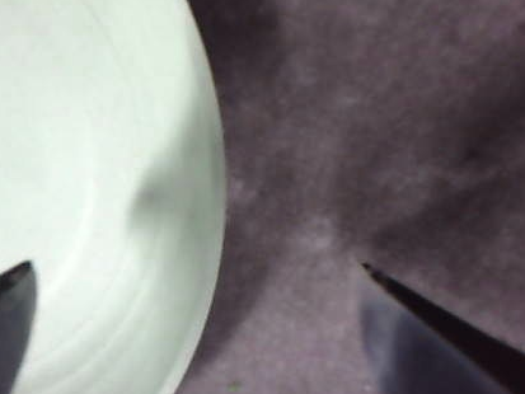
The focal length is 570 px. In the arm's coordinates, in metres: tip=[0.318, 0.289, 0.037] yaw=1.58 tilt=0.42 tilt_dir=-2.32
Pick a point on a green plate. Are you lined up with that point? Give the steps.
Green plate: pixel (207, 182)
Spot straight below the gripper: (208, 272)
Offset right in the image ≈ -0.002 m
Offset up in the image ≈ 0.021 m
Image right, in the arm's axes = (cos(yaw), sin(yaw)) = (cos(1.58), sin(1.58)) = (-0.009, 1.000)
Image up, in the arm's axes = (-sin(yaw), cos(yaw)) = (-1.000, -0.009)
Move = offset right × image right + offset up × image up = -0.002 × (-0.009, 1.000) + 0.021 × (-1.000, -0.009) = (-0.021, -0.002) m
Target = tip + move = (0.318, 0.289) + (-0.021, -0.002) = (0.297, 0.287) m
Length of the move = √((-0.021)² + (-0.002)²) = 0.021 m
Lined up (within 0.02 m)? 0.021 ≥ 0.02, so no
